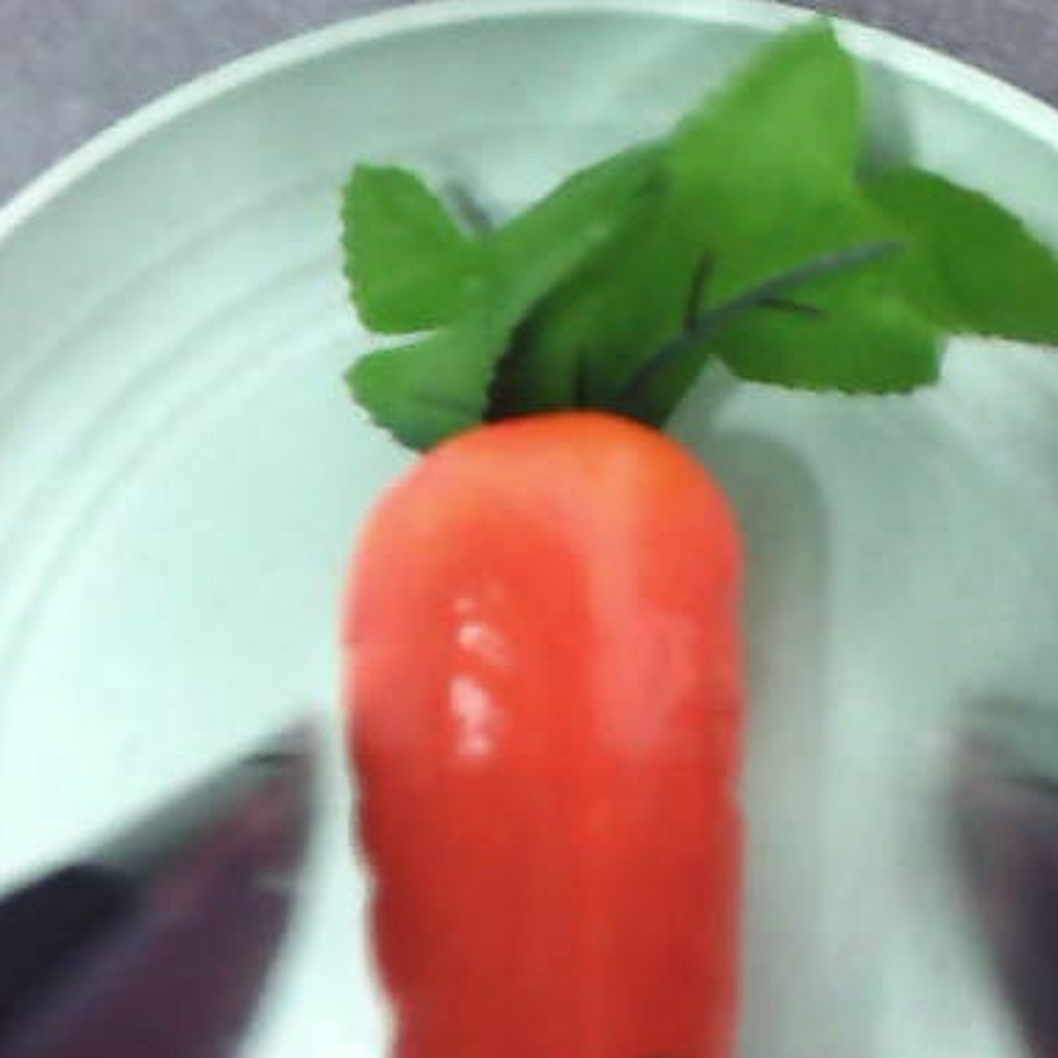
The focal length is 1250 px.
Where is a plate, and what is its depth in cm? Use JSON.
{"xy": [32, 538], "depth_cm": 17.1}
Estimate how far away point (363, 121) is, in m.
0.156
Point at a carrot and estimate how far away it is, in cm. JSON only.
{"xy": [547, 736], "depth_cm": 11.4}
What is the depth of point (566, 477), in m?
0.117
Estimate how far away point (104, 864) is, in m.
0.095
